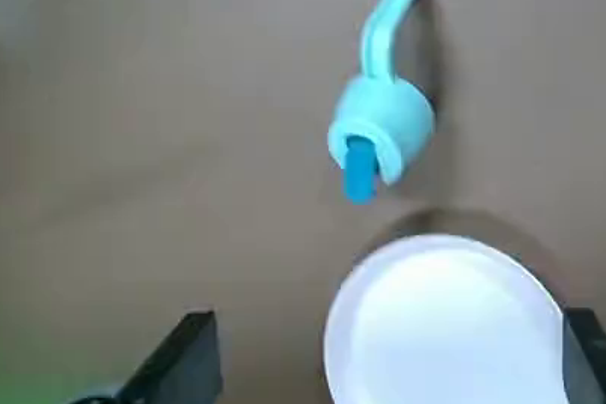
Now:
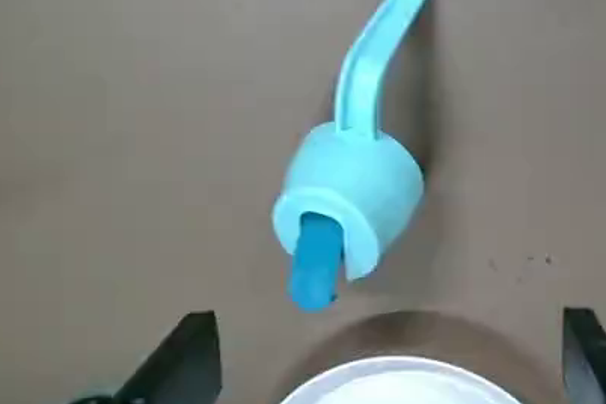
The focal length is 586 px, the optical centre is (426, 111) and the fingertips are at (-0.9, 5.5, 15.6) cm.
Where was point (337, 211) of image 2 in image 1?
[370, 133]
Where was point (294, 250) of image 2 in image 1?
[344, 163]
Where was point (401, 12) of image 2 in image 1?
out of view
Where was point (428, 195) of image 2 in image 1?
[442, 122]
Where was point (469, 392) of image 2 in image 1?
[489, 262]
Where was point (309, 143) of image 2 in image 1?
[347, 88]
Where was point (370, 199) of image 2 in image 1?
[392, 124]
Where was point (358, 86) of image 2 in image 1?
[376, 45]
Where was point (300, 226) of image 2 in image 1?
[347, 146]
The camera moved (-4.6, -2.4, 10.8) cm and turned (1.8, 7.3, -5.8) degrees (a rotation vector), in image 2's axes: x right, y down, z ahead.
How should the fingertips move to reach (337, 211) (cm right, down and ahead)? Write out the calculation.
In image 1: (370, 133)
Lens distortion: small
Without the rotation = (370, 133) rotated by (-1.8, -7.3, 5.8) degrees = (290, 142)
Parallax in y = 142 − 211 = -69 px
Pixels from centre = 142 − 111 = 31 px
Depth = (focal length × move down − pixels from centre × move ahead) ÷ parallax = (586 × (-2.4) − 31 × 10.8) ÷ (-69) = (-1406.4 − 334.8) ÷ (-69) = -1741.2 ÷ (-69) = 25.2 cm
Right of the camera = (x − centre x) × depth ÷ focal length = (337 − 426) × 25.2 ÷ 586 = -3.8 cm
Down from the camera = (y − centre y) × depth ÷ focal length = (211 − 111) × 25.2 ÷ 586 = 4.3 cm
Offset = (right, down, depth) − fingertips = (-3.8, 4.3, 25.2) − (-0.9, 5.5, 15.6) = (-2.9, -1.2, 9.6) cm
Between the fingers? no
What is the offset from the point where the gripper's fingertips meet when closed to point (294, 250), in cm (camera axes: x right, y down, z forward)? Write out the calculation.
In image 1: (344, 163)
Lens distortion: small
Without the rotation = (344, 163) rotated by (-1.8, -7.3, 5.8) degrees = (260, 171)
Parallax in y = 171 − 250 = -79 px
Pixels from centre = 171 − 111 = 60 px
Depth = (focal length × move down − pixels from centre × move ahead) ÷ parallax = (586 × (-2.4) − 60 × 10.8) ÷ (-79) = (-1406.4 − 648) ÷ (-79) = -2054.4 ÷ (-79) = 26.0 cm
Right of the camera = (x − centre x) × depth ÷ focal length = (294 − 426) × 26.0 ÷ 586 = -5.9 cm
Down from the camera = (y − centre y) × depth ÷ focal length = (250 − 111) × 26.0 ÷ 586 = 6.2 cm
Offset = (right, down, depth) − fingertips = (-5.9, 6.2, 26.0) − (-0.9, 5.5, 15.6) = (-5.0, 0.7, 10.4) cm
Between the fingers? no
